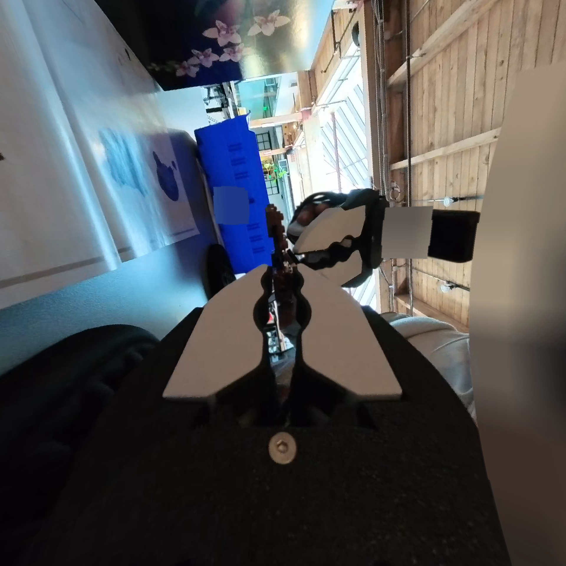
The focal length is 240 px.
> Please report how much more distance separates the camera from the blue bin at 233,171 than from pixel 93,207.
31.1 centimeters
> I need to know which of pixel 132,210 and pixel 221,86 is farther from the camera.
pixel 221,86
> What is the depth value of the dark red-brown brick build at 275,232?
14.8 centimeters
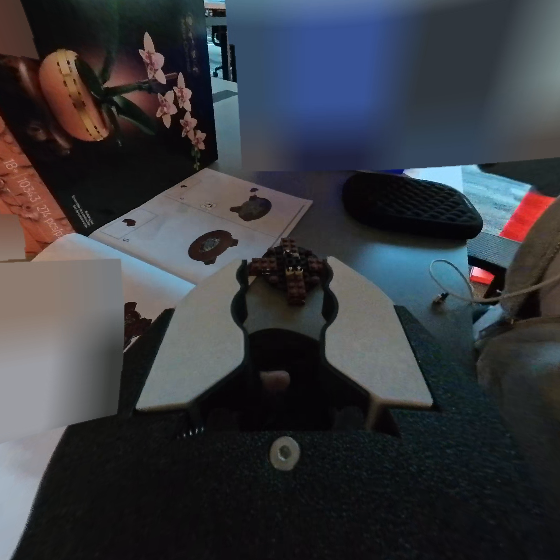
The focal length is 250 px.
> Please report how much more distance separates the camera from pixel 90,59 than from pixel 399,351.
13.3 centimeters
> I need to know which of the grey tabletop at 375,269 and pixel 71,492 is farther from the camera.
the grey tabletop at 375,269
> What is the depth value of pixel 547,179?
25.7 centimeters
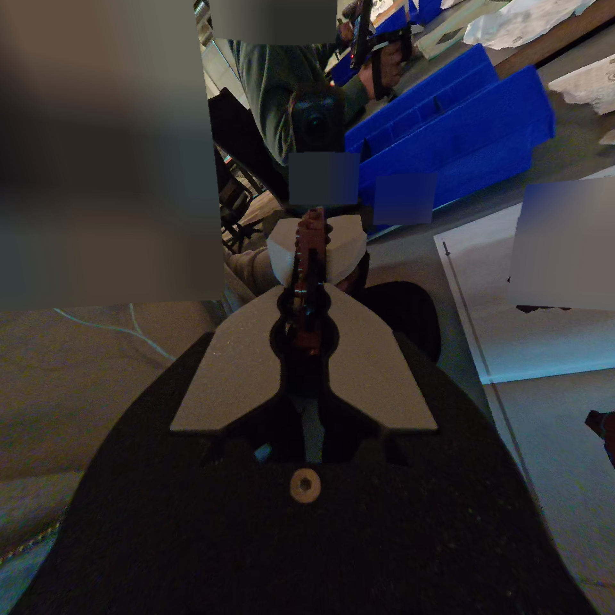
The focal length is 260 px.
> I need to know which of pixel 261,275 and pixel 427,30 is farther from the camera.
pixel 427,30
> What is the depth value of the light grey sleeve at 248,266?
34.7 centimeters
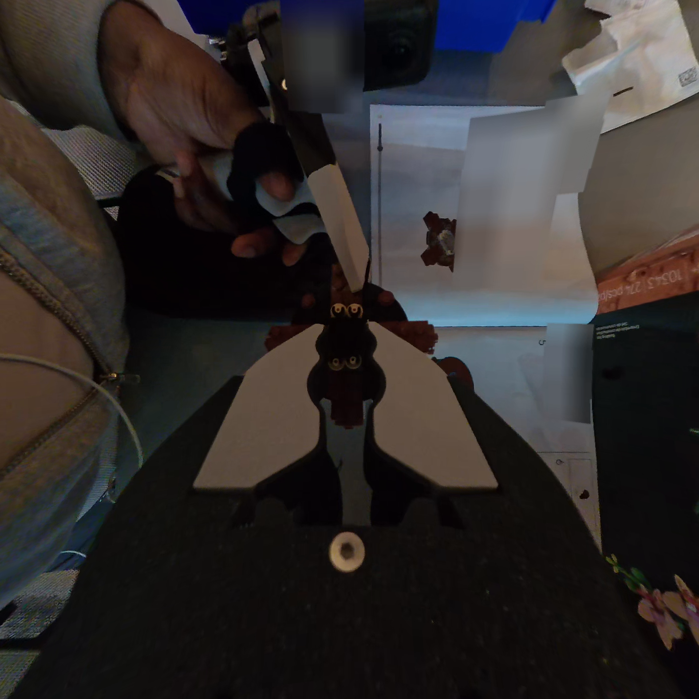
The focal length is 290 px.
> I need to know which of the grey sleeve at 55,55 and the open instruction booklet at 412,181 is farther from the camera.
the open instruction booklet
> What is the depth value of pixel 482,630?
4.1 centimeters
